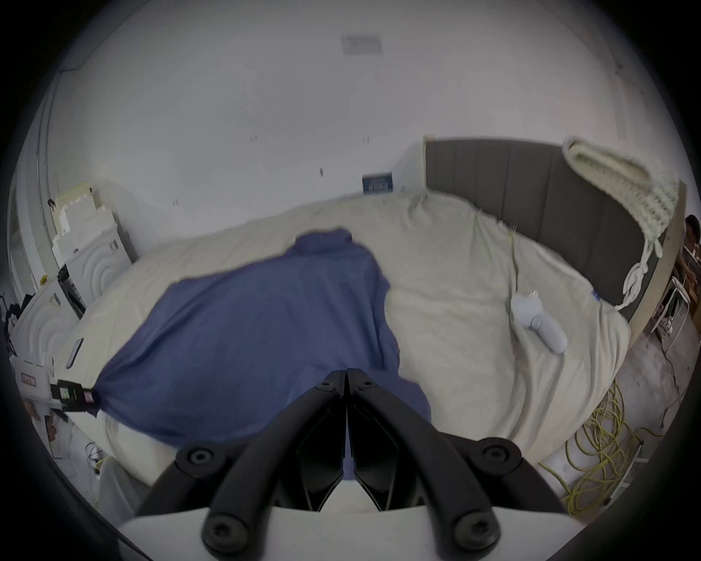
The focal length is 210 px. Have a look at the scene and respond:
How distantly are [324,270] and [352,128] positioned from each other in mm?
938

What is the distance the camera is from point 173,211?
99.7cm

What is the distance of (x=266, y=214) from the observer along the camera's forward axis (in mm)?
1131

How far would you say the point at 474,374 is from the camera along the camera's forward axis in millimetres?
223

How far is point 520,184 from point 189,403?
0.86 meters

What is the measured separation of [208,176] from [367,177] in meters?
0.95

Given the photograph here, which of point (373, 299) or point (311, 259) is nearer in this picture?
point (373, 299)

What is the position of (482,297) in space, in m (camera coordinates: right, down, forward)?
(0.237, 0.030, 0.325)

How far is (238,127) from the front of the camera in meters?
0.83

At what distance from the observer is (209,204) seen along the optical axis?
3.386 feet

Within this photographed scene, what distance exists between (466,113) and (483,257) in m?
1.19

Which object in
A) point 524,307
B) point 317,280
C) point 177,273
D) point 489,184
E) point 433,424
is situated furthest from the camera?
point 177,273

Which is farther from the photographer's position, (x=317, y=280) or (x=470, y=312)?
(x=317, y=280)

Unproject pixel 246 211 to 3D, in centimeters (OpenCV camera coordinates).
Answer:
(-62.4, -41.6, 110.3)

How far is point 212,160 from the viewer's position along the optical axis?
2.947 feet

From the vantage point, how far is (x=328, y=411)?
71 mm

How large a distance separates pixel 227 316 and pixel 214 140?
1.12 metres

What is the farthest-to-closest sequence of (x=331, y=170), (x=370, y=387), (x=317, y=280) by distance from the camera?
(x=331, y=170) > (x=317, y=280) > (x=370, y=387)

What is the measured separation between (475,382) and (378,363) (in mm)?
134

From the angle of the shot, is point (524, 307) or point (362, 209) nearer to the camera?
point (524, 307)

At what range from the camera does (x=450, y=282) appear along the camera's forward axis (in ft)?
1.22

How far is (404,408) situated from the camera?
0.07 m

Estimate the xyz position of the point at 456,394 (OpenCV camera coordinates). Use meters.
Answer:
(0.130, 0.139, 0.209)
